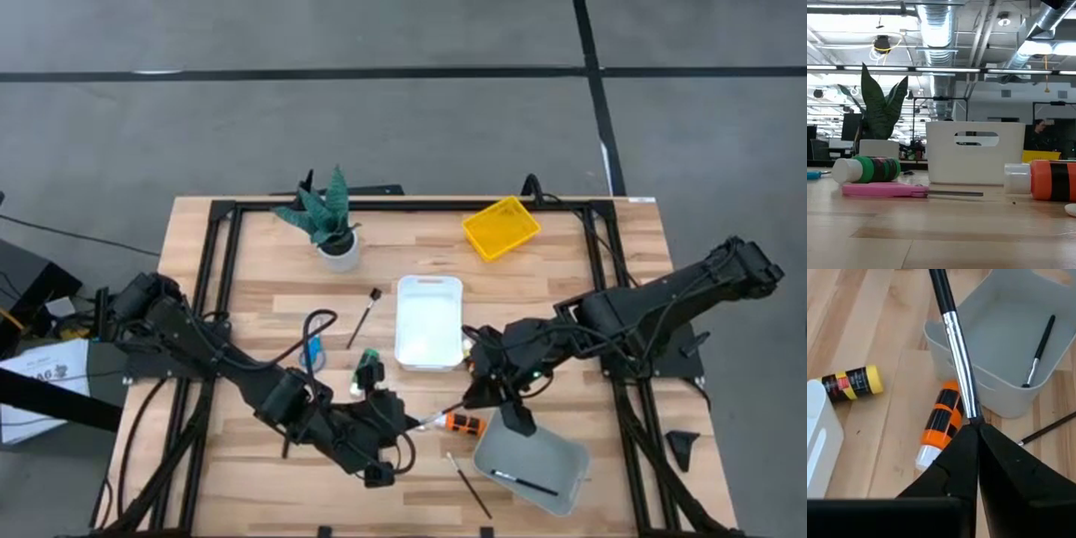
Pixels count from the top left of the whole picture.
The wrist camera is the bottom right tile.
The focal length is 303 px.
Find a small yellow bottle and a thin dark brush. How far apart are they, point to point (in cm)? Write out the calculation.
Small yellow bottle: pixel (851, 384), depth ~ 33.8 cm
Thin dark brush: pixel (950, 328), depth ~ 11.3 cm
Difference across the image ~ 11.4 cm
Depth difference = 33.8 - 11.3 = 22.5 cm
Total distance = sqrt(difference across the image**2 + depth difference**2) = sqrt(11.4**2 + 22.5**2) = 25.2 cm
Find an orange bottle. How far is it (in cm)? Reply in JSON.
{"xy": [943, 418], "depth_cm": 31.2}
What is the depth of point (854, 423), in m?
0.346
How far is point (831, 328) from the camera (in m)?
0.423
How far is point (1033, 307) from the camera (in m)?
0.425
